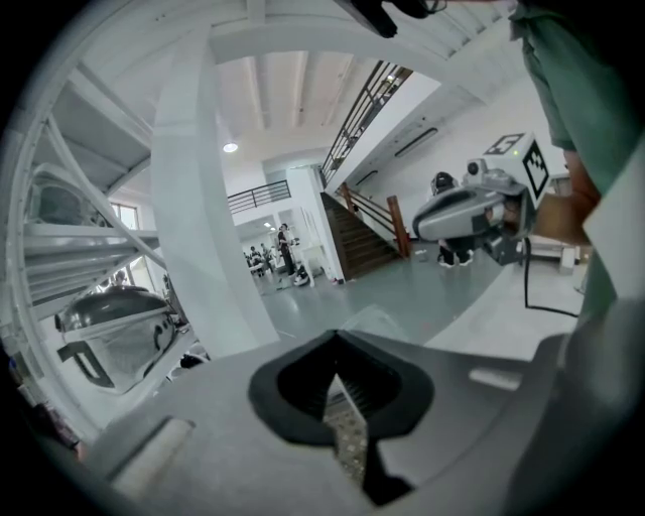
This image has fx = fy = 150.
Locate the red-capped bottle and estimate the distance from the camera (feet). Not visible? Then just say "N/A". N/A
How far would I have to move to get from the spot at (391, 207) to the white pillar at pixel (207, 222) in a straight line (feet)? Round it. Not visible? Then just say "N/A". ~9 ft
Any staircase in view? Yes or no? yes
